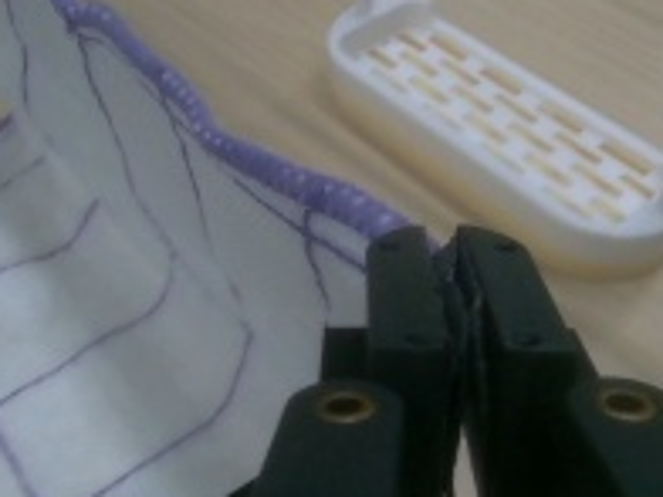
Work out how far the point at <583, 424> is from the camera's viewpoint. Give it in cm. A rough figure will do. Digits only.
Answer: 7
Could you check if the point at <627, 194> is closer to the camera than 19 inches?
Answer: Yes.
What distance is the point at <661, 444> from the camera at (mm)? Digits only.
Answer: 63
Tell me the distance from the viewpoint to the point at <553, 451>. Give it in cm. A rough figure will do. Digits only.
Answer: 7
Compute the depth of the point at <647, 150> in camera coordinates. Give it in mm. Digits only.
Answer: 275
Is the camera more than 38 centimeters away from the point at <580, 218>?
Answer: No.
